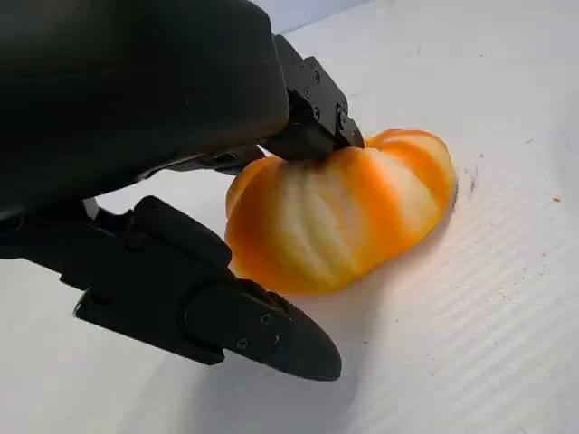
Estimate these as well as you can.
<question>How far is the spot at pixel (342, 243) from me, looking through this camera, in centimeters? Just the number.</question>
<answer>13.8</answer>
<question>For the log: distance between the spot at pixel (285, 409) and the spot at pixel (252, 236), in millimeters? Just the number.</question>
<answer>67</answer>
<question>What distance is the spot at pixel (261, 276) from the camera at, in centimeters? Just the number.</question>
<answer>14.8</answer>
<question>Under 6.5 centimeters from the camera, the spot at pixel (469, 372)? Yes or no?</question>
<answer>No.</answer>
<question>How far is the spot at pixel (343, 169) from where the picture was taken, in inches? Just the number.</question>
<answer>5.3</answer>
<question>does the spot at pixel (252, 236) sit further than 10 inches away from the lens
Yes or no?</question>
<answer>No.</answer>
